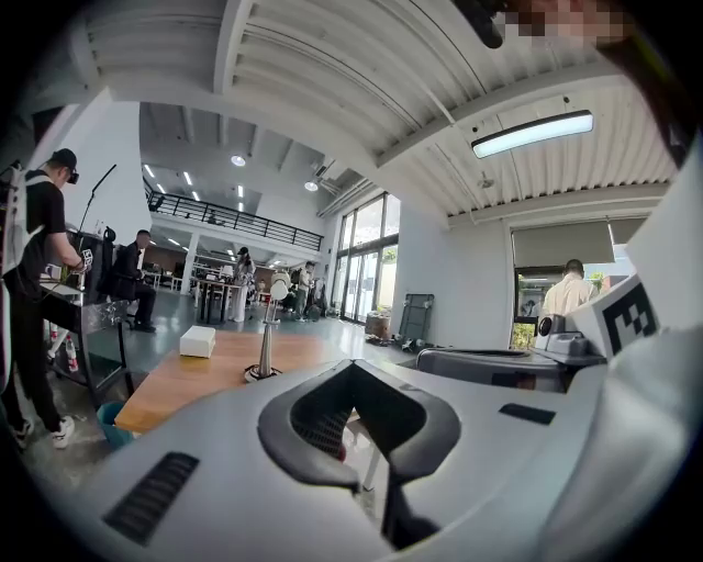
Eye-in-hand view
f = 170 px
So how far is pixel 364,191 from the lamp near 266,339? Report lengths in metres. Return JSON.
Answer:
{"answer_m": 6.24}
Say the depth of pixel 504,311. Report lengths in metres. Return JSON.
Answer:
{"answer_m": 2.03}
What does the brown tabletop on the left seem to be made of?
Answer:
Wood, or a wood-look laminate.
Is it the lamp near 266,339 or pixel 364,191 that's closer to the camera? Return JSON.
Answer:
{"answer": "lamp near 266,339"}
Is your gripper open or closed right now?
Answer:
The gripper is open, with a gap between its two dark fingers.
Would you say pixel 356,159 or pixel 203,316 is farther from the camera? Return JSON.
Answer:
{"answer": "pixel 203,316"}
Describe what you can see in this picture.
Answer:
A fisheye view over a grey gripper with dark fingers shows a large, bright indoor space with a brown table holding a white box, several people standing or sitting around, a railed upper level and tall windows.
